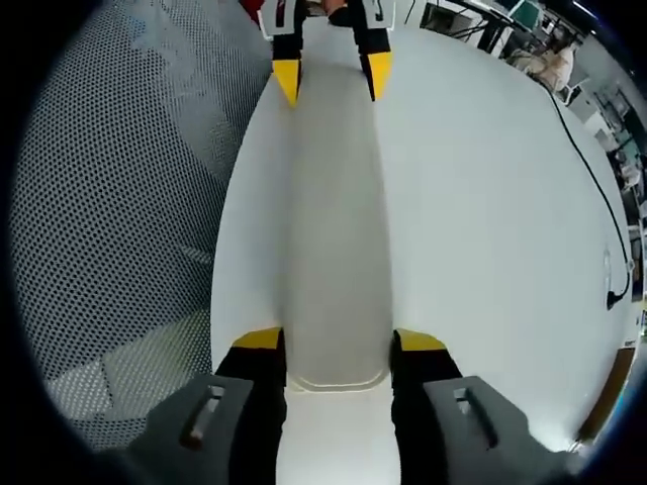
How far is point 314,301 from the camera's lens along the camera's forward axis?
103 millimetres

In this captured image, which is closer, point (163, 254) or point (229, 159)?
point (163, 254)

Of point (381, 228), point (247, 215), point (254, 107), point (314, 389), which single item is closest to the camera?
point (314, 389)

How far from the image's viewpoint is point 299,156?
13.2 cm

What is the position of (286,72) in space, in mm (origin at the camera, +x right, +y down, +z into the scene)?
(-37, -127, 127)

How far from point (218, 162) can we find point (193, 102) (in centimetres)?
6.4

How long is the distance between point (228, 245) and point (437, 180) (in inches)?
6.36

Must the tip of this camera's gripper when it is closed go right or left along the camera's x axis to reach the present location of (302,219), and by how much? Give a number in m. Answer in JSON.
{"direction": "left", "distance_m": 0.029}

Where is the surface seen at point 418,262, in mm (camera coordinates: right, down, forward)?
(55, 17, 134)

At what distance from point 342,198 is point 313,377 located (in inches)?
3.86

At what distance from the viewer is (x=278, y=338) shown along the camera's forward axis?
93mm

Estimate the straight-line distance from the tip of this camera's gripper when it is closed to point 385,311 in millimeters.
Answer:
33

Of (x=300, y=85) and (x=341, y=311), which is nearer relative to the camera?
(x=341, y=311)

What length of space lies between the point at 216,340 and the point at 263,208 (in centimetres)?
10.0

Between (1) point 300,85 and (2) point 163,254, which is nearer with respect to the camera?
(2) point 163,254

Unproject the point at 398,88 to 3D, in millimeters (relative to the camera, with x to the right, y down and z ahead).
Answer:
(67, -156, 179)

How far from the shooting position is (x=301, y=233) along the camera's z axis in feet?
0.379

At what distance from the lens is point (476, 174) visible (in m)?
0.152

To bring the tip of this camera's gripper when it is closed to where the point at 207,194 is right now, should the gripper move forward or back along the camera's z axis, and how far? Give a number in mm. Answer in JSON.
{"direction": "forward", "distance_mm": 28}

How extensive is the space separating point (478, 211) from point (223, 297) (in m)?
0.200

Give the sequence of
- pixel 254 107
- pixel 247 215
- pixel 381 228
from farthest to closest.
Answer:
pixel 254 107, pixel 247 215, pixel 381 228

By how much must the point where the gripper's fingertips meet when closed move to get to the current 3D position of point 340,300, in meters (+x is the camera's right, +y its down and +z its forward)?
(-0.009, -0.023, -0.025)

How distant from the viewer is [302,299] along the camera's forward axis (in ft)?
0.342

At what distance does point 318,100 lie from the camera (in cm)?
14.2

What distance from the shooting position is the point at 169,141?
0.117 m

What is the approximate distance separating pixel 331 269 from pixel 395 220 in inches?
2.39

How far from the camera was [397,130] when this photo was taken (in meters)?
0.161
